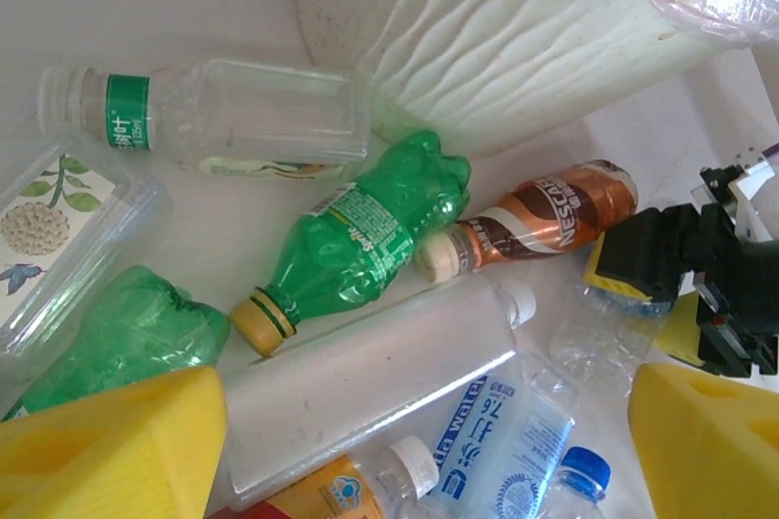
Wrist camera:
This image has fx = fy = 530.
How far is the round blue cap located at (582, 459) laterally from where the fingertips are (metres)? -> About 0.105 m to the right.
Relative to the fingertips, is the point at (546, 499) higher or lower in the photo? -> In the photo, the point at (546, 499) appears lower than the fingertips.
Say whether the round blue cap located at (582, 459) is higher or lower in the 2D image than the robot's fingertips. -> The round blue cap located at (582, 459) is lower in the 2D image.
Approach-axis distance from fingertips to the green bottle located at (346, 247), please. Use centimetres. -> Looks like 16.7 cm.
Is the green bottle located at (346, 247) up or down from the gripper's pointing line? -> For pointing at the green bottle located at (346, 247), the required vertical shift in the gripper frame is down.
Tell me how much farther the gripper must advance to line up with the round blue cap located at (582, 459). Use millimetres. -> The round blue cap located at (582, 459) is 166 mm ahead.
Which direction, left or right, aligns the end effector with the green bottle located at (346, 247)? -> The green bottle located at (346, 247)? left.
